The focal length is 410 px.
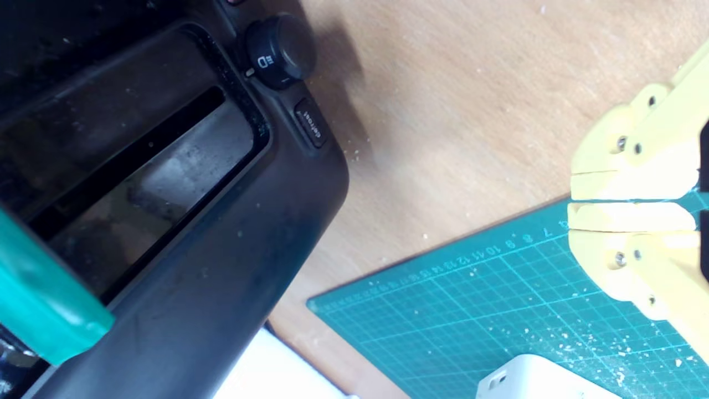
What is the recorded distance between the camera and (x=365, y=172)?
1.099 feet

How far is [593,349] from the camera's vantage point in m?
0.349

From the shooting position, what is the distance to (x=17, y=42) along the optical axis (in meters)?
0.136

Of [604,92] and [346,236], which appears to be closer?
[604,92]

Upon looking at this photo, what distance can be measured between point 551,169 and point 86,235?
0.254m

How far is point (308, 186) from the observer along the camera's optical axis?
0.249m

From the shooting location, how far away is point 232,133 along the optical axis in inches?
8.22

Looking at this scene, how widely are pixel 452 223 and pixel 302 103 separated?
0.517 ft

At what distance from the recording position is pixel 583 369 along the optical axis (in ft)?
1.216

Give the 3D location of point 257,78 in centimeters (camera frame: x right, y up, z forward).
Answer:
(-4.6, 7.0, 22.3)

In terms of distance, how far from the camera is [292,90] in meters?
0.242

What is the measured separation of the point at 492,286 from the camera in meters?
0.353

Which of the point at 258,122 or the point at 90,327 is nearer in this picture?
the point at 90,327

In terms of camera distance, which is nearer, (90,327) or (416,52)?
(90,327)

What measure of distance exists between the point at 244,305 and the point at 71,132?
0.342ft

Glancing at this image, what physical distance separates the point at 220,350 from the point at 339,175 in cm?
13.7

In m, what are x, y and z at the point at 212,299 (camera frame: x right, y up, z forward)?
(-0.059, -0.042, 0.185)

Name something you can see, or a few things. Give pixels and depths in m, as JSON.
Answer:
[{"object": "toaster", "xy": [183, 233], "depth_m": 0.176}, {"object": "teal lever", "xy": [39, 299], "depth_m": 0.113}]
